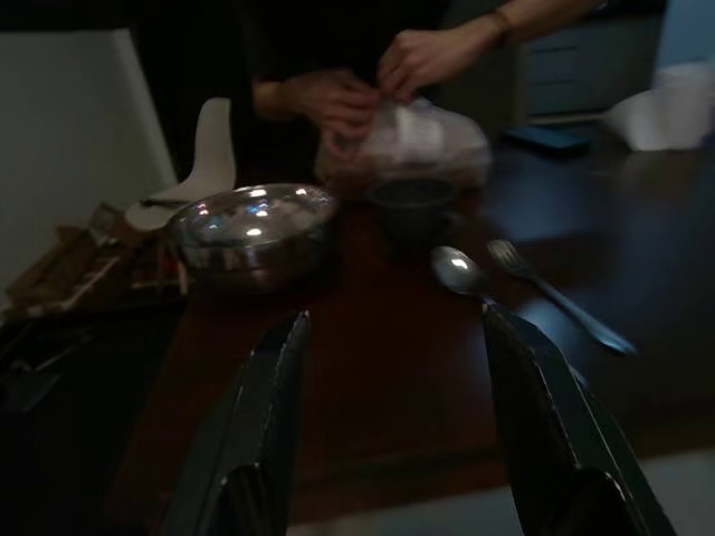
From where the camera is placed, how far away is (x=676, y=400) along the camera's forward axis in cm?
26.1

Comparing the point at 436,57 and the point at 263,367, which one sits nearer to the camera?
the point at 263,367

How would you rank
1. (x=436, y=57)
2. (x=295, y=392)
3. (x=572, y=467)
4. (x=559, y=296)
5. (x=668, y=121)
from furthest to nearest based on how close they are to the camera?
(x=668, y=121) → (x=436, y=57) → (x=559, y=296) → (x=295, y=392) → (x=572, y=467)

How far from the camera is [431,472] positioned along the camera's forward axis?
9.56 inches

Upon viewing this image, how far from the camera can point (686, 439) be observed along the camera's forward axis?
25.4 centimetres

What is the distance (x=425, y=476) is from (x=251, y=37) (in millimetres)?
726

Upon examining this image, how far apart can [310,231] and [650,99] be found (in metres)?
0.630

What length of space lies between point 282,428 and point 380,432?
0.188 metres

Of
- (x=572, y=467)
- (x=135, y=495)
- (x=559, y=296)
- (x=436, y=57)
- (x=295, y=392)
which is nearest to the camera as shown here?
(x=572, y=467)

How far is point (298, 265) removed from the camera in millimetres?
392

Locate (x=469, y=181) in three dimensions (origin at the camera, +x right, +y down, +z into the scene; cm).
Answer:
(14.7, -11.6, 61.2)

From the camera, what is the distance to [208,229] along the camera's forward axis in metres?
0.441

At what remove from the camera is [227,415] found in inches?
2.92

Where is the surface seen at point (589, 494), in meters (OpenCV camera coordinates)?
(0.033, 0.032, 0.065)

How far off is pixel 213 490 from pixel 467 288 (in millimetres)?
333

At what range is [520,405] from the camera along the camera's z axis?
84 mm

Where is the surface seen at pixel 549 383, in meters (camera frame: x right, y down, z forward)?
(0.031, 0.019, 0.075)

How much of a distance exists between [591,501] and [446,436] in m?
0.190

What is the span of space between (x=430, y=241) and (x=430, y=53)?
10.42 inches

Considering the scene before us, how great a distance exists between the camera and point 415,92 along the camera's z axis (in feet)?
1.958

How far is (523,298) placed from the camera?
36.6 centimetres

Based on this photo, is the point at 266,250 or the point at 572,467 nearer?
the point at 572,467

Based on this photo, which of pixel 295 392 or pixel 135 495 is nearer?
pixel 295 392
